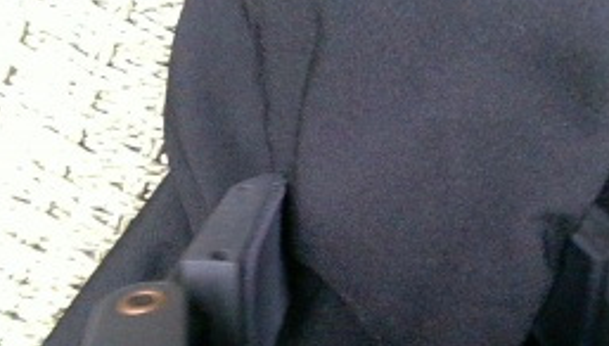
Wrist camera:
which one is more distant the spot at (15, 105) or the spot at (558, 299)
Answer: the spot at (15, 105)
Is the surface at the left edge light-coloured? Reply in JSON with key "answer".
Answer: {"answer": "yes"}
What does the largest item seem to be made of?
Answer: soft woven or knit fabric
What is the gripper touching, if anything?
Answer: a dark garment or cloth
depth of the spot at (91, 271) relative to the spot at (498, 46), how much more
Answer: ~6.2 centimetres
